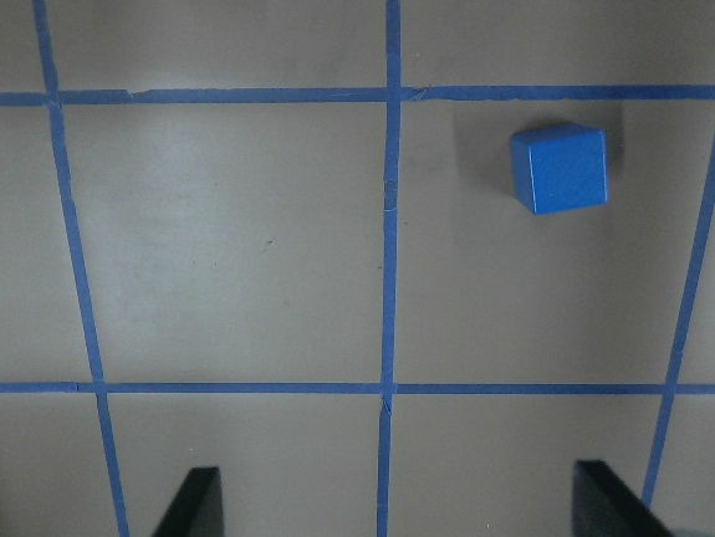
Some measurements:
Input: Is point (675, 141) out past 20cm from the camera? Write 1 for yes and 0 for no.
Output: 1
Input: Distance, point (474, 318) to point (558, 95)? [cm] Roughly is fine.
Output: 18cm
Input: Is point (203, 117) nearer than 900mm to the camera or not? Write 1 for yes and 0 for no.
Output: 1
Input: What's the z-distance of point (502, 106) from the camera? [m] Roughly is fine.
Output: 0.42m
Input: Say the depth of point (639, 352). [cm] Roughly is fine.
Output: 48cm
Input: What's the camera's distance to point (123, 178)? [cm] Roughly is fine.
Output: 43cm
